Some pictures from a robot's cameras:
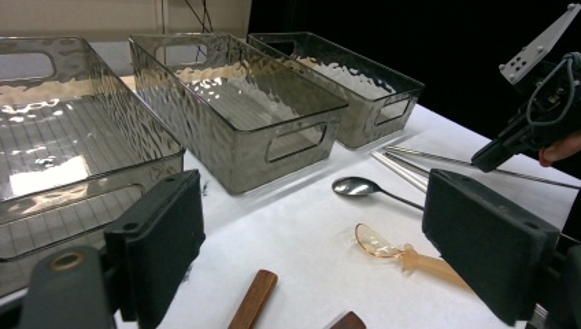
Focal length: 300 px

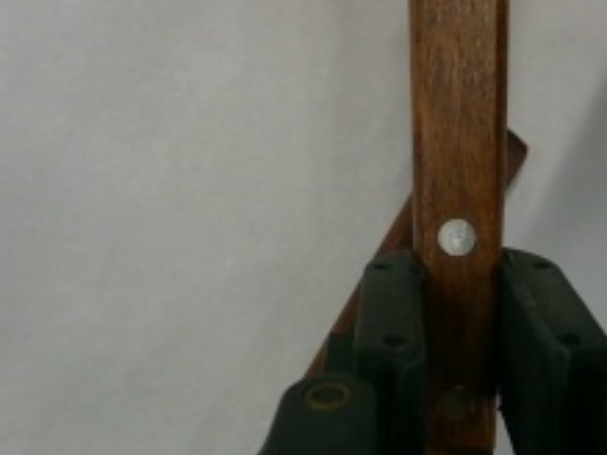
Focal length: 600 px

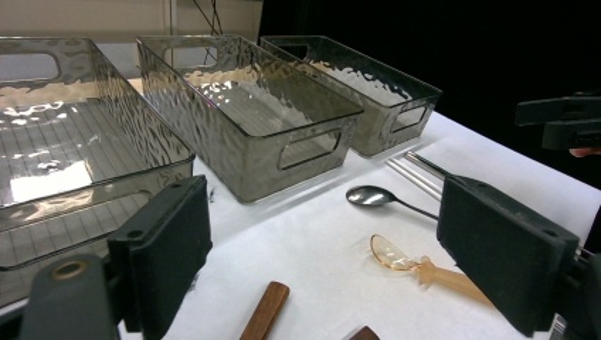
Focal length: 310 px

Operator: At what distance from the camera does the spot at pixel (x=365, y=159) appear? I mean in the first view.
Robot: Around 39.7 cm.
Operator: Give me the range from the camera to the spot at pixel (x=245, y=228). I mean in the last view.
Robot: Around 27.1 cm.
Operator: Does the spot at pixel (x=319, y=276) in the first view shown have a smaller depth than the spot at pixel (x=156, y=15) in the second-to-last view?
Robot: Nope.
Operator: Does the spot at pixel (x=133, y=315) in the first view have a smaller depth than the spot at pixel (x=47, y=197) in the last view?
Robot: Yep.
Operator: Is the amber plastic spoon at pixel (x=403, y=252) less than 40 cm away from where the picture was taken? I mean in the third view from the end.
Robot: Yep.
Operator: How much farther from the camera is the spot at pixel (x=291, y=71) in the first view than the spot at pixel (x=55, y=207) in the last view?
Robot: 22.7 cm.
